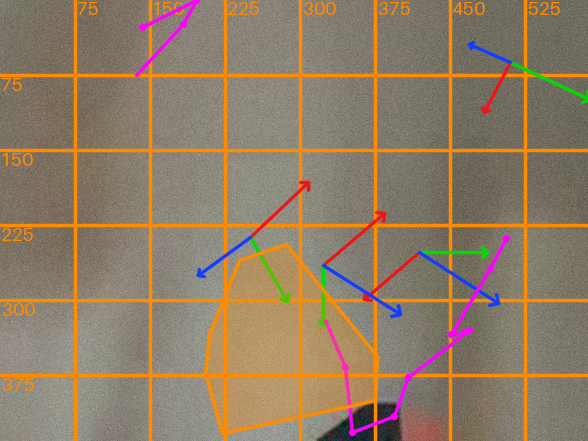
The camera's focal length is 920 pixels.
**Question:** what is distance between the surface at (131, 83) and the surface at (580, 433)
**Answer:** That's roughly 13.0 cm.

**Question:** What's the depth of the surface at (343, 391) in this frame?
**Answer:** Approximately 19.6 cm.

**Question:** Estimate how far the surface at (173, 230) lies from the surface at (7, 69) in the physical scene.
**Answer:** Best guess: 5.2 cm.

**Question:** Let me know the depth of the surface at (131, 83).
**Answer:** Estimated at 22.4 cm.

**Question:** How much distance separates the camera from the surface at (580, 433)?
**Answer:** The surface at (580, 433) sits about 19.7 cm away.

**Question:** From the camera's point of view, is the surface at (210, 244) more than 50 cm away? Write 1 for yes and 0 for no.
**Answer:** 0

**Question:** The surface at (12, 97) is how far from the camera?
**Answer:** About 21.8 cm from the camera.

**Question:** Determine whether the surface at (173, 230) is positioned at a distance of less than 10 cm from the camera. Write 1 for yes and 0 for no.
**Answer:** 0

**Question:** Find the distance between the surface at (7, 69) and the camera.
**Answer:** Roughly 22.1 cm.

